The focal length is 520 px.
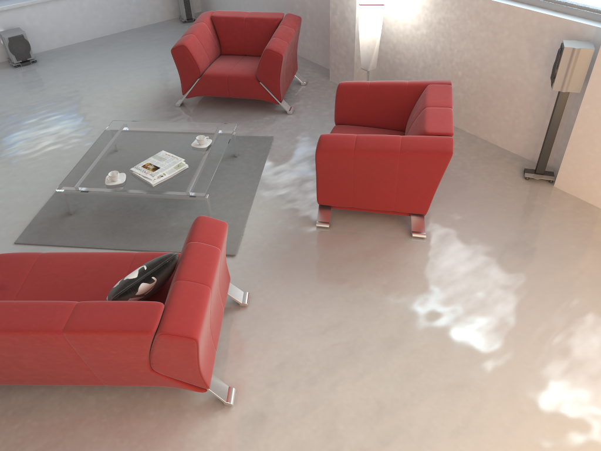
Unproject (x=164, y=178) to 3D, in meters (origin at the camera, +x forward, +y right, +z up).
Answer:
(3.96, -1.04, 0.36)

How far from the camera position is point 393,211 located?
3.87 metres

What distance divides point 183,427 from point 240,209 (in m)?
1.85

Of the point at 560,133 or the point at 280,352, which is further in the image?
the point at 560,133

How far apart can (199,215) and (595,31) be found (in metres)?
3.19

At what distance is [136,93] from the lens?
589 centimetres

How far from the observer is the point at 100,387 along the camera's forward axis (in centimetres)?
291

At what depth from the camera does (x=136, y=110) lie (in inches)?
219

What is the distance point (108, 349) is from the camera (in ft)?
7.81

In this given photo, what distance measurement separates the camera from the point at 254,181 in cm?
444

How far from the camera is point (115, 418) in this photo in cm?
276

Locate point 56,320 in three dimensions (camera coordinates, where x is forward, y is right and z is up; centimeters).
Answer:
(233, -110, -43)

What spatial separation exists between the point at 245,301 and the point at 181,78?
2971 mm

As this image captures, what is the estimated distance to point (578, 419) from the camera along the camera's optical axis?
267 cm

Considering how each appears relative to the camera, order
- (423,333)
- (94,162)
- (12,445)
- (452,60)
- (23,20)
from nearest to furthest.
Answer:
(12,445), (423,333), (94,162), (452,60), (23,20)

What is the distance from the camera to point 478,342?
10.1ft

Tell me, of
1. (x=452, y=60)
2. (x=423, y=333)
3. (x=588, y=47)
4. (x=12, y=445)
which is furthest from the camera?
(x=452, y=60)

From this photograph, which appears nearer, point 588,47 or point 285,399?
point 285,399

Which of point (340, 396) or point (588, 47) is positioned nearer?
point (340, 396)

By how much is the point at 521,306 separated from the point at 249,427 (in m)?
1.83

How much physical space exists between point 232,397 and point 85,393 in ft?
2.73

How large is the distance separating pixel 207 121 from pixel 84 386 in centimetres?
311

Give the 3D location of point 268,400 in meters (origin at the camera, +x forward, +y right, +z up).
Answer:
(2.82, -0.17, -0.94)
